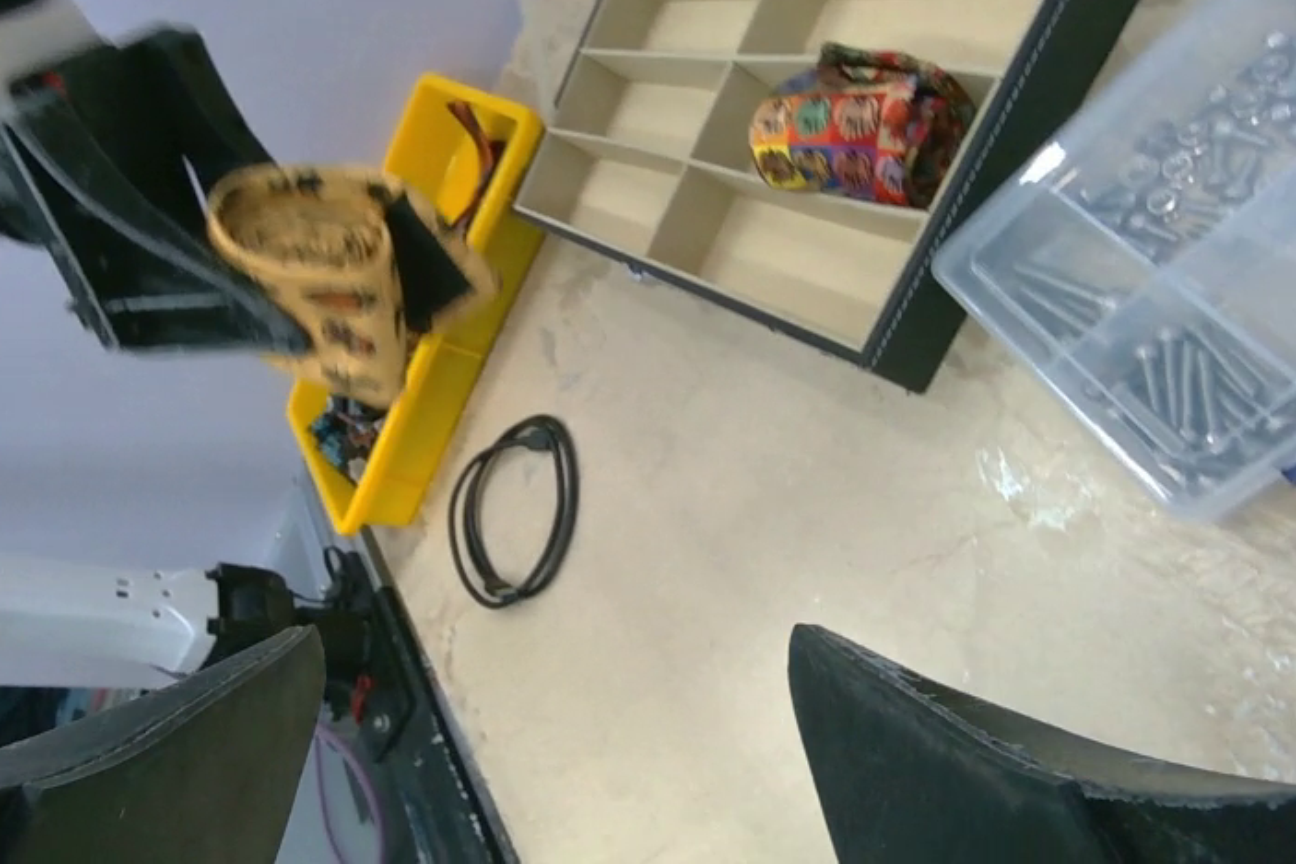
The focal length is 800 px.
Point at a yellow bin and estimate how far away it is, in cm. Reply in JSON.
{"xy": [430, 155], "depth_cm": 78.2}
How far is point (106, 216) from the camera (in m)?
0.279
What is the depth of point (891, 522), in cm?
35.5
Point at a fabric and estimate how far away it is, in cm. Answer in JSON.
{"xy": [860, 128], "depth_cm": 32.6}
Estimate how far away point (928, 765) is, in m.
0.088
